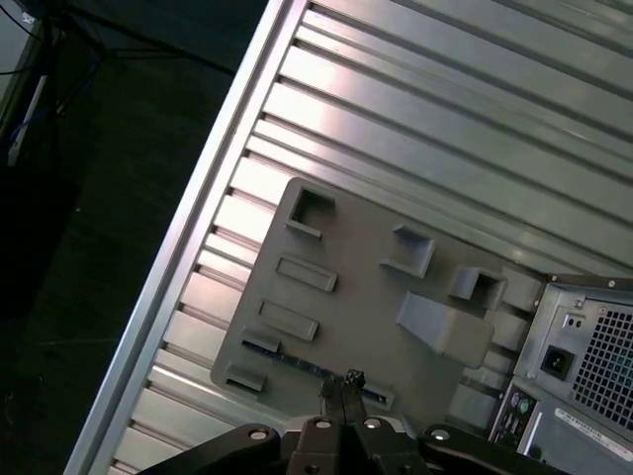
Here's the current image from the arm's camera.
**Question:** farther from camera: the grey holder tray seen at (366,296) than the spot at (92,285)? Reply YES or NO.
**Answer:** NO.

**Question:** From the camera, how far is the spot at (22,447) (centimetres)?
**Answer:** Approx. 115.3 cm.

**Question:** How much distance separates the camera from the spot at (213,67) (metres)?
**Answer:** Approx. 1.188 m.

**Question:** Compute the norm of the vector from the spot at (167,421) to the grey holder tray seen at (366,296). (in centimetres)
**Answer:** Approx. 22.1 cm.

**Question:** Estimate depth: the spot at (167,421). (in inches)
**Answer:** Approx. 14.4 in.

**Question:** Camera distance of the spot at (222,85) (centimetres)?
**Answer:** Approx. 120.1 cm.

